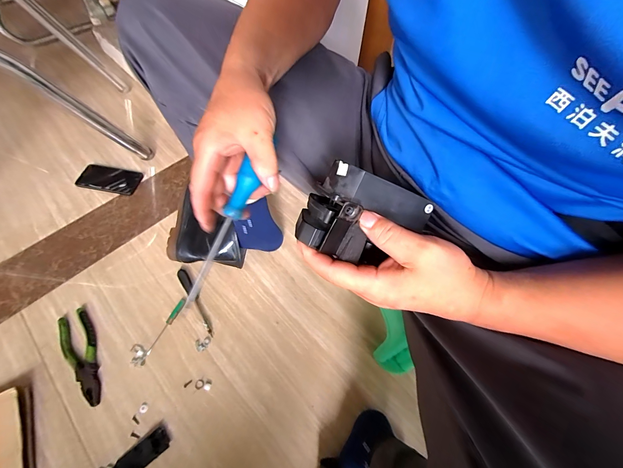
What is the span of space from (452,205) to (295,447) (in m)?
0.506

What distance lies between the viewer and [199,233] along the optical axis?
63.9 cm

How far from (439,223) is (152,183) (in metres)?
0.790

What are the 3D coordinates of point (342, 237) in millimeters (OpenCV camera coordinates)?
(26, 3, 237)

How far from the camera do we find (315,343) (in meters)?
0.592

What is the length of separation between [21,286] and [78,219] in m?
0.190

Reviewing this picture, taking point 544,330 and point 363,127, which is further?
point 363,127

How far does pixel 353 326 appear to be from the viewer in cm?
60.7

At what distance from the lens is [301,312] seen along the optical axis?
620 millimetres

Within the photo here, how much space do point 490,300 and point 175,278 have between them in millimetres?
644

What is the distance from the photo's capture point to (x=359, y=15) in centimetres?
65.4

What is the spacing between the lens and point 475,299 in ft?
0.695

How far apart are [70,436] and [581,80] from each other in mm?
819

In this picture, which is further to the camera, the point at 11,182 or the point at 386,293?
the point at 11,182

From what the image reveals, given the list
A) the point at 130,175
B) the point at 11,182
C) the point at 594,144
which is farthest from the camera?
the point at 130,175

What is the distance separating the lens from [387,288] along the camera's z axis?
21.7 centimetres

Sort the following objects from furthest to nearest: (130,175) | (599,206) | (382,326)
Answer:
1. (130,175)
2. (382,326)
3. (599,206)

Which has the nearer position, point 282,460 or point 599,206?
point 599,206

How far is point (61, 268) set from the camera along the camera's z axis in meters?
0.660

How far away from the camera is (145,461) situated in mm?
477

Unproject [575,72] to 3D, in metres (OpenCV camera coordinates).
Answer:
(0.131, -0.080, 0.140)

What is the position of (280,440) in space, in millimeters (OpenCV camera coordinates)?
(-57, 376, 512)

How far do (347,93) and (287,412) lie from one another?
0.555 m
